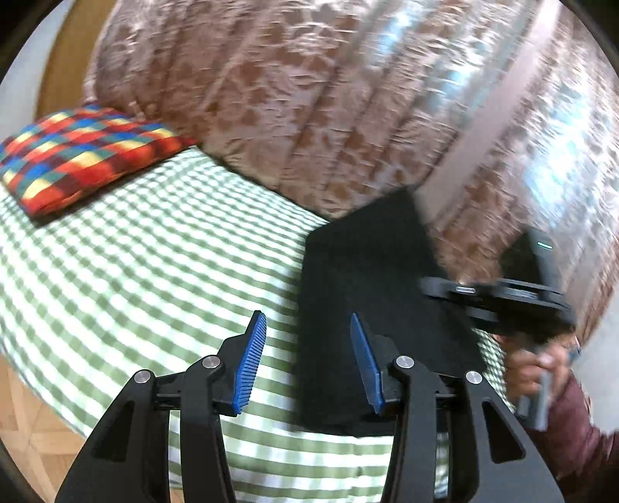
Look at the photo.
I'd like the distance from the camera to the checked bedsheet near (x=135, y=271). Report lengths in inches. The checked bedsheet near (x=135, y=271) sits about 8.5in away.
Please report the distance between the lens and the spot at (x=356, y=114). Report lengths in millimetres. 419mm, roughly.
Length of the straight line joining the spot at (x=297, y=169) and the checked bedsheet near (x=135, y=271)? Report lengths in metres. Roughly 0.410m in a straight line.
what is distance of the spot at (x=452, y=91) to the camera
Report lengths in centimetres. It's 34.2cm away.
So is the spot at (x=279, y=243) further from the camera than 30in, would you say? no
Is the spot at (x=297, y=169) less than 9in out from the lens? no
